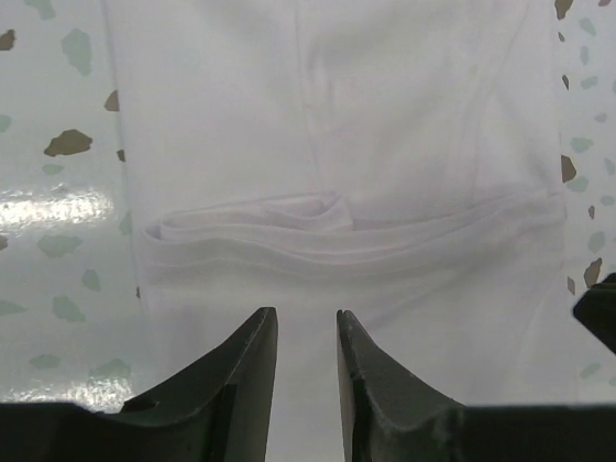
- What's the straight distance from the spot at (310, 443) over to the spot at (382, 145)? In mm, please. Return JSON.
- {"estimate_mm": 161}
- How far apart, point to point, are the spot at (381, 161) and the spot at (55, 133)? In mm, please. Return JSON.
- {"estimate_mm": 153}
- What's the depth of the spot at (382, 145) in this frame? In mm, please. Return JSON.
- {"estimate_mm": 228}
